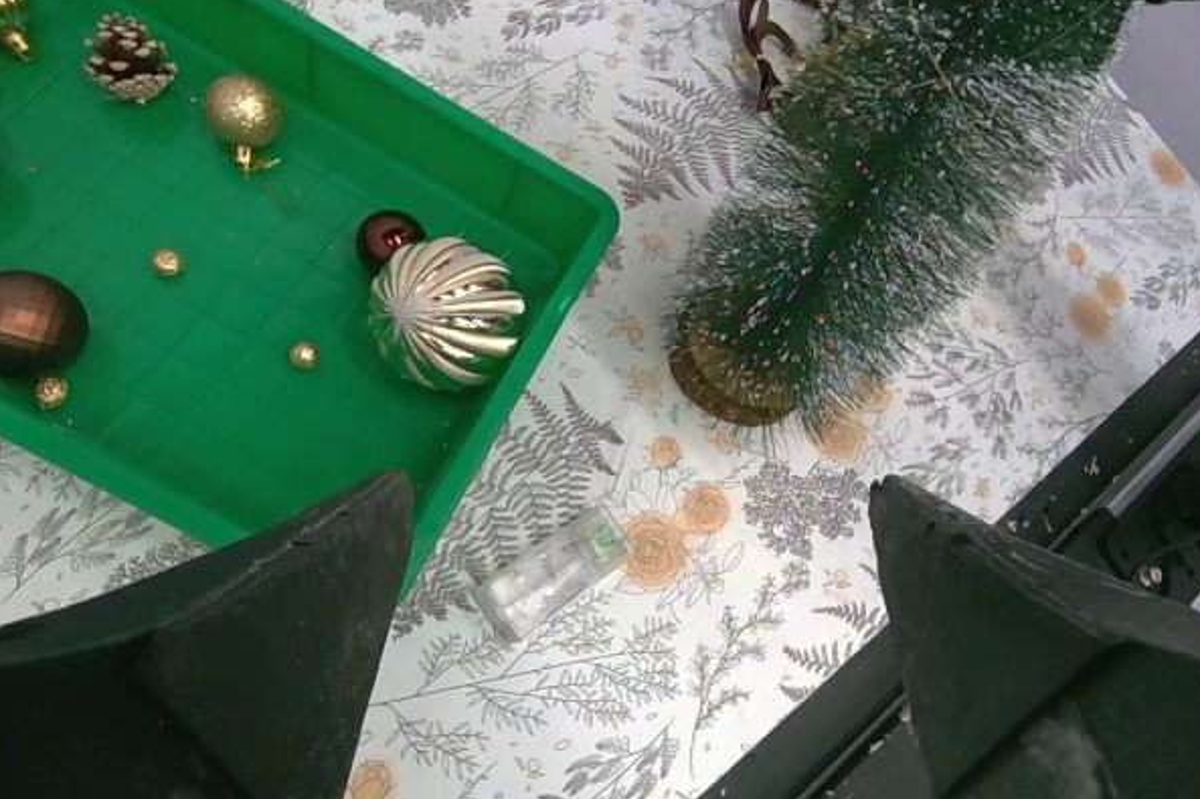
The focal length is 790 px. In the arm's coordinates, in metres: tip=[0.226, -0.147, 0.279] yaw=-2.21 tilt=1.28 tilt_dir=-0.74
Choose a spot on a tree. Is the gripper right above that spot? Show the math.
Tree: at (974, 13)
Spot straight below the gripper: (471, 626)
Error right in the image ≈ 0.116 m
Error up in the image ≈ 0.174 m
Image right, in the arm's axes = (cos(yaw), sin(yaw)) = (cos(-2.21), sin(-2.21)) = (-0.597, -0.803)
Image up, in the arm's axes = (-sin(yaw), cos(yaw)) = (0.803, -0.597)
Move = error right × image right + error up × image up = 0.116 × (-0.597, -0.803) + 0.174 × (0.803, -0.597) = (0.070, -0.197) m
Target = tip + move = (0.226, -0.147) + (0.070, -0.197) = (0.296, -0.344) m
Distance to move = √(0.070² + (-0.197)²) = 0.209 m
Lined up (within 0.02 m)? 0.209 ≥ 0.02, so no
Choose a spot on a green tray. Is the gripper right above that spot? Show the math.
Green tray: at (191, 417)
Spot straight below the gripper: (471, 626)
Error right in the image ≈ -0.142 m
Error up in the image ≈ 0.090 m
Image right, in the arm's axes = (cos(yaw), sin(yaw)) = (cos(-2.21), sin(-2.21)) = (-0.597, -0.803)
Image up, in the arm's axes = (-sin(yaw), cos(yaw)) = (0.803, -0.597)
Move = error right × image right + error up × image up = -0.142 × (-0.597, -0.803) + 0.090 × (0.803, -0.597) = (0.157, 0.060) m
Target = tip + move = (0.226, -0.147) + (0.157, 0.060) = (0.383, -0.087) m
Distance to move = √(0.157² + 0.060²) = 0.168 m
Lined up (within 0.02 m)? 0.168 ≥ 0.02, so no
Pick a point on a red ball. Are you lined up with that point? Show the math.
Red ball: at (385, 231)
Spot straight below the gripper: (471, 626)
Error right in the image ≈ -0.066 m
Error up in the image ≈ 0.190 m
Image right, in the arm's axes = (cos(yaw), sin(yaw)) = (cos(-2.21), sin(-2.21)) = (-0.597, -0.803)
Image up, in the arm's axes = (-sin(yaw), cos(yaw)) = (0.803, -0.597)
Move = error right × image right + error up × image up = -0.066 × (-0.597, -0.803) + 0.190 × (0.803, -0.597) = (0.192, -0.060) m
Target = tip + move = (0.226, -0.147) + (0.192, -0.060) = (0.418, -0.207) m
Distance to move = √(0.192² + (-0.060)²) = 0.201 m
Lined up (within 0.02 m)? 0.201 ≥ 0.02, so no
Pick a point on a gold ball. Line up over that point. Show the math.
Gold ball: at (245, 110)
Spot straight below the gripper: (471, 626)
Error right in the image ≈ -0.144 m
Error up in the image ≈ 0.247 m
Image right, in the arm's axes = (cos(yaw), sin(yaw)) = (cos(-2.21), sin(-2.21)) = (-0.597, -0.803)
Image up, in the arm's axes = (-sin(yaw), cos(yaw)) = (0.803, -0.597)
Move = error right × image right + error up × image up = -0.144 × (-0.597, -0.803) + 0.247 × (0.803, -0.597) = (0.284, -0.032) m
Target = tip + move = (0.226, -0.147) + (0.284, -0.032) = (0.510, -0.179) m
Distance to move = √(0.284² + (-0.032)²) = 0.286 m
Already lined up (within 0.02 m)? 0.286 ≥ 0.02, so no
